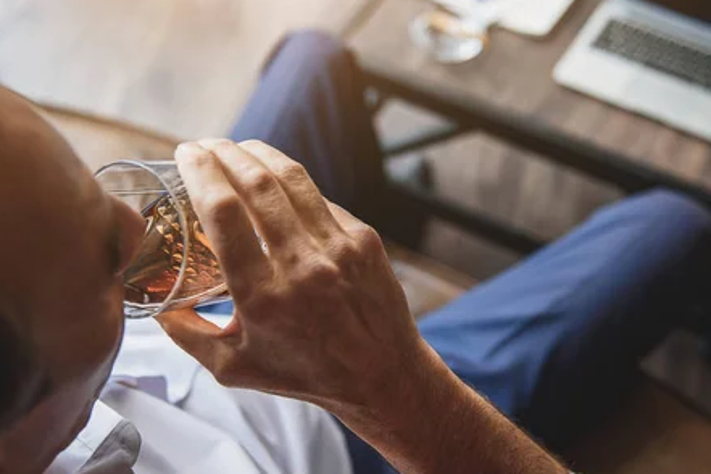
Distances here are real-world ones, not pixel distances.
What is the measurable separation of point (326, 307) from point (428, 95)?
81cm

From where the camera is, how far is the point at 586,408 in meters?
1.11

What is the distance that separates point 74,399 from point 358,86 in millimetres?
896

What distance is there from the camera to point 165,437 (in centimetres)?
89

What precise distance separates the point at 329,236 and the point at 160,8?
1892 millimetres

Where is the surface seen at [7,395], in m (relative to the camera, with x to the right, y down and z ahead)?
(-0.22, 0.10, 0.56)

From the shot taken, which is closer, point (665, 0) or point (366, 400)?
point (366, 400)

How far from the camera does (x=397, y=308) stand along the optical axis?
72 centimetres

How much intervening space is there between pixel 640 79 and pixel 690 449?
0.61m

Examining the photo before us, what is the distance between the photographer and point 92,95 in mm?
2223

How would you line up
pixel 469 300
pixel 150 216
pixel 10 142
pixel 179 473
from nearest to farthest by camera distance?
pixel 10 142
pixel 150 216
pixel 179 473
pixel 469 300

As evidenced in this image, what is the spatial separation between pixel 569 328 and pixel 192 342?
0.53m

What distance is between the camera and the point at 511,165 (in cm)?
201

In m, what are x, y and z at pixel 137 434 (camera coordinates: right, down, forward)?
(-0.20, 0.18, 0.78)

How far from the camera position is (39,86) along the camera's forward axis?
2232 millimetres

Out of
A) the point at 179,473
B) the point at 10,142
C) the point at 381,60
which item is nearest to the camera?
the point at 10,142

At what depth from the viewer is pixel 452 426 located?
0.79m

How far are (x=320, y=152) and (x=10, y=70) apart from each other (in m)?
1.36

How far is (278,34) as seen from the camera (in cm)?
230

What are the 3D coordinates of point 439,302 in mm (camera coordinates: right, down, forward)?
(126, 98, 1272)

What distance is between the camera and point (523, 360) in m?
1.03

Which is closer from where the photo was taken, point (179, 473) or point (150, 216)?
point (150, 216)
